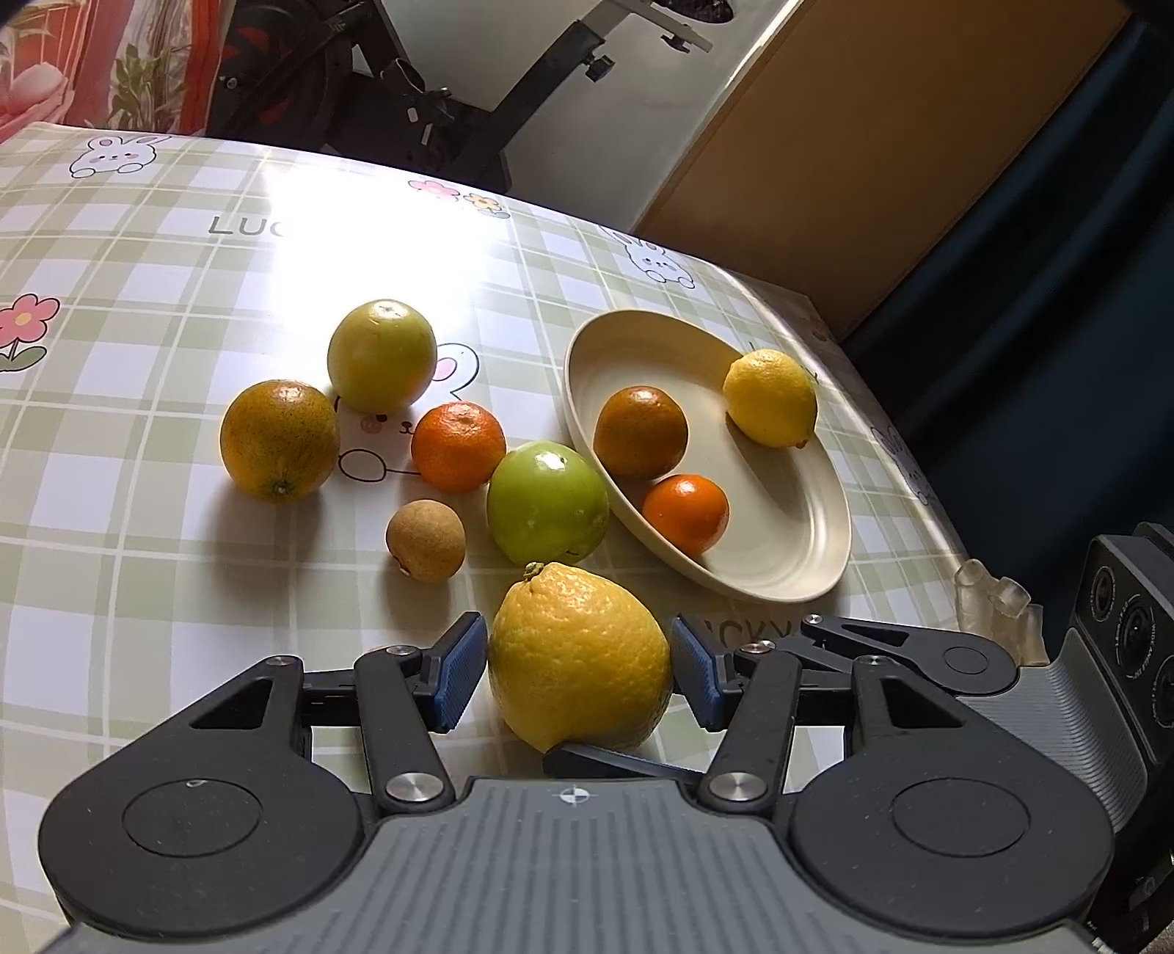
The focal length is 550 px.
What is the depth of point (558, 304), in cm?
32.9
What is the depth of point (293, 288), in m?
0.233
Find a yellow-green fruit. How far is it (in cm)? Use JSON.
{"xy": [382, 357], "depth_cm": 19.2}
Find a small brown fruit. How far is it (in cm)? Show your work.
Position in the image: (426, 541)
Edge pixels: (398, 510), (458, 570)
Span in pixels = √((458 − 398)² + (570 − 510)²) = 85 px
Physical span ≈ 2.8 cm
Depth = focal length × physical span ÷ span in pixels = 550 × 2.8 ÷ 85 = 18.1 cm
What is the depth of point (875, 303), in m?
0.606
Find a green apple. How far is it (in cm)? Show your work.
Position in the image: (547, 500)
Edge pixels: (485, 506), (607, 500)
Span in pixels = √((607 − 485)² + (506 − 500)²) = 122 px
Physical span ≈ 4.3 cm
Depth = focal length × physical span ÷ span in pixels = 550 × 4.3 ÷ 122 = 19.4 cm
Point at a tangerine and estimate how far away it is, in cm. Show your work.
Position in the image: (687, 514)
Edge pixels: (660, 481), (718, 539)
Span in pixels = √((718 − 660)² + (539 − 481)²) = 82 px
Physical span ≈ 3.5 cm
Depth = focal length × physical span ÷ span in pixels = 550 × 3.5 ÷ 82 = 23.5 cm
